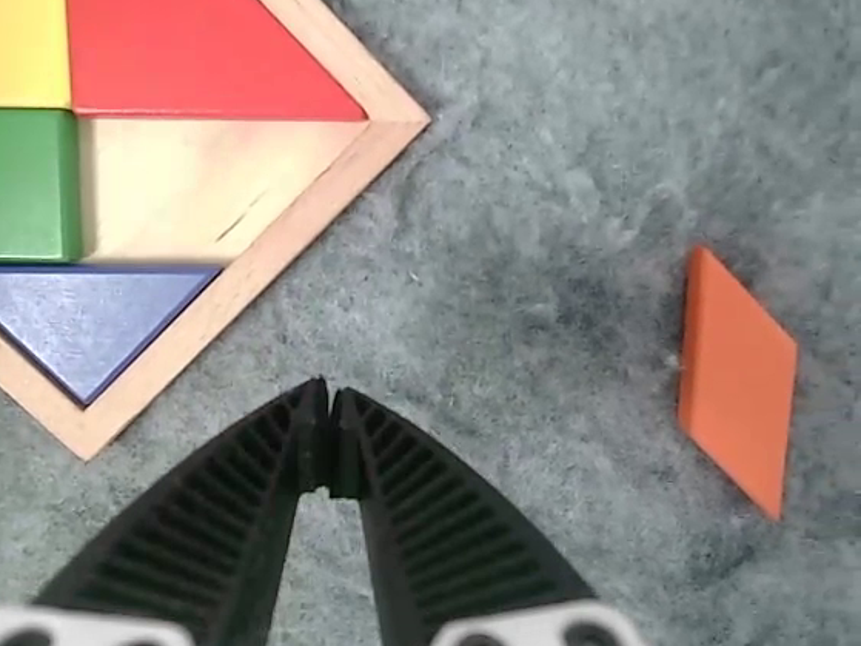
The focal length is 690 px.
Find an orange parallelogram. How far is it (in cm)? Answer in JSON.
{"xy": [738, 378], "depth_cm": 17.5}
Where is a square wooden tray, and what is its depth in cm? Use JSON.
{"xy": [262, 255], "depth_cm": 16.9}
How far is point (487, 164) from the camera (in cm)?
17.3
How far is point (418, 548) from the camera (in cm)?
9.2
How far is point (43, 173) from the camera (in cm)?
16.3
